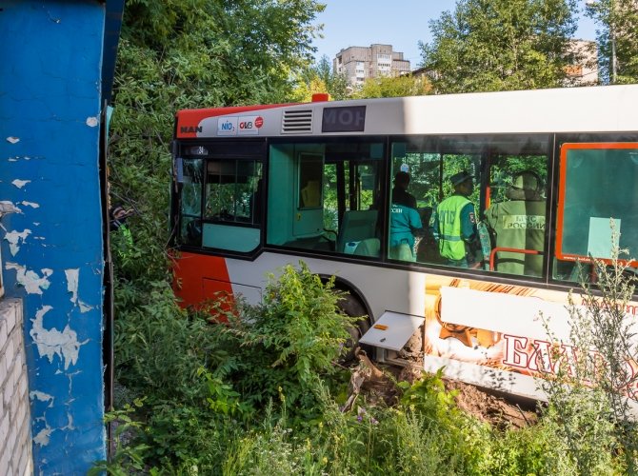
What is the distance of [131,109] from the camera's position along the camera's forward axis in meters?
10.8

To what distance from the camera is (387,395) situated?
5488mm

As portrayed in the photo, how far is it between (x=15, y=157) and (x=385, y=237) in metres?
4.01

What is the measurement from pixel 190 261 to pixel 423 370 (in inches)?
153

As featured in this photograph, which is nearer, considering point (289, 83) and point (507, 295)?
point (507, 295)

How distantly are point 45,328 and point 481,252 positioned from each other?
3926 millimetres

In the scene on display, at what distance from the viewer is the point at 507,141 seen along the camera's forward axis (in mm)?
5445

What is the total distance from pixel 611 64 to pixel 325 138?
19819 mm

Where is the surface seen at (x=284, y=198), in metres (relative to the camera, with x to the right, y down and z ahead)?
(-0.41, -0.46, 7.20)

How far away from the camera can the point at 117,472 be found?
291 cm

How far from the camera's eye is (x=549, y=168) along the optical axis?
5199mm

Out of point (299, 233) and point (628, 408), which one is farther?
point (299, 233)

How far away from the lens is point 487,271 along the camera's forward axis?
5.54 m

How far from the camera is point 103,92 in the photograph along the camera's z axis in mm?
5695

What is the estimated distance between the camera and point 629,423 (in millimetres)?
2949

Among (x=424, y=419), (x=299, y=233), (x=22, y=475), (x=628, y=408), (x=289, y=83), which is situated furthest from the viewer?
(x=289, y=83)

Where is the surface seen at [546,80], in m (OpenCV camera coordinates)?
(8.73, -6.06, 23.56)

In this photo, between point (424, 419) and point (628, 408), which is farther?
point (424, 419)

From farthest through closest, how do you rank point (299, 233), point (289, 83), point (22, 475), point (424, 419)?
point (289, 83) → point (299, 233) → point (424, 419) → point (22, 475)

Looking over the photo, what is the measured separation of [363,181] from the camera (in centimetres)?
647

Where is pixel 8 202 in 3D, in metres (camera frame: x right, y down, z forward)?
(-1.36, -0.16, 2.68)

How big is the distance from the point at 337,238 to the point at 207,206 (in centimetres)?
209

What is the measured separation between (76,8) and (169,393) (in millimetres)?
2707
